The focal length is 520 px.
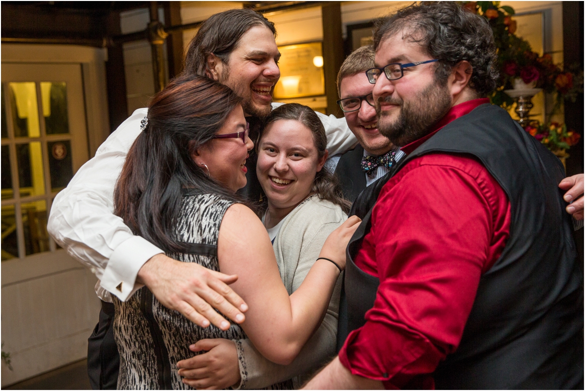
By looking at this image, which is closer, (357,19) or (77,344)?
(357,19)

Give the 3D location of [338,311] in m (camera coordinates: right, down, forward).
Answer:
(0.14, 0.35, 1.60)

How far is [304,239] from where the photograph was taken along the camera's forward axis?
174 cm

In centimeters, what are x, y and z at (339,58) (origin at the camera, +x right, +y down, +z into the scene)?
(34, -101, 384)

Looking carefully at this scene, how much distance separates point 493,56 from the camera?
1.38 meters

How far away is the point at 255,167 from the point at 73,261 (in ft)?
10.7

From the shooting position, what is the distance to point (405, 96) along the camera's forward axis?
1.28 metres

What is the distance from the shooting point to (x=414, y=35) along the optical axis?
4.16 ft

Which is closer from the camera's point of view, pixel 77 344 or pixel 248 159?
pixel 248 159

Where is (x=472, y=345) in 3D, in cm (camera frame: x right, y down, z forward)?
(40, 33, 115)

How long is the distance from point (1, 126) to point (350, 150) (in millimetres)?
3232

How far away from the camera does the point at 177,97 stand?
4.70ft

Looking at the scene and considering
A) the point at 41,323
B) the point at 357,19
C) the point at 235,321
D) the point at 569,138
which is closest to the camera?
the point at 235,321

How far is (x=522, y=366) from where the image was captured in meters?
1.13

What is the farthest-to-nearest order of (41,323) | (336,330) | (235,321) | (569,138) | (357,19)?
(41,323), (357,19), (569,138), (336,330), (235,321)

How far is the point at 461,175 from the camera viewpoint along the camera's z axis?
3.59 ft

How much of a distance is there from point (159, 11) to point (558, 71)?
3.17m

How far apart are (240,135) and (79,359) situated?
13.3 feet

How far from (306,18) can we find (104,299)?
2915mm

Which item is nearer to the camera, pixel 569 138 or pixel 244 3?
pixel 569 138

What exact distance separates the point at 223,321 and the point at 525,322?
2.17 feet

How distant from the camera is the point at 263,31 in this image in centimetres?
213

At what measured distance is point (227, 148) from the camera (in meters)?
1.47
